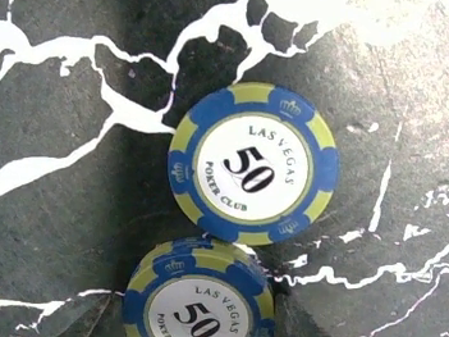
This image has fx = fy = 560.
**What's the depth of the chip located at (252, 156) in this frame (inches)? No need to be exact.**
approx. 5 inches

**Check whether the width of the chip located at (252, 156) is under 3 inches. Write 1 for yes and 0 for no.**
1

